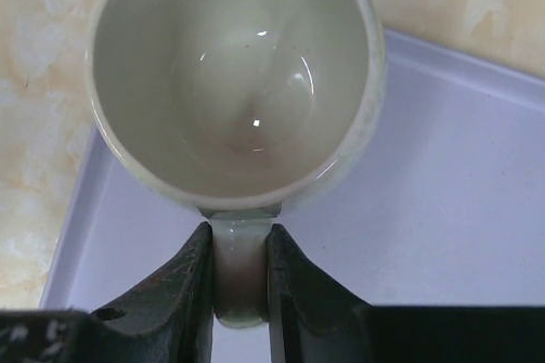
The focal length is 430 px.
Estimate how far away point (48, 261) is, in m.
0.213
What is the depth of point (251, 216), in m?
0.119
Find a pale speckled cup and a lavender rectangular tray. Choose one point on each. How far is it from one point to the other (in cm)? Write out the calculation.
Pale speckled cup: at (237, 55), depth: about 15.3 cm
Lavender rectangular tray: at (468, 205), depth: about 19.2 cm
Offset in the image plane: about 11.8 cm
Depth offset = 19.2 - 15.3 = 3.9 cm
Straight-line distance = sqrt(offset in the image plane^2 + depth offset^2) = sqrt(11.8^2 + 3.9^2) = 12.4 cm
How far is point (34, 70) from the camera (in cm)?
20.5
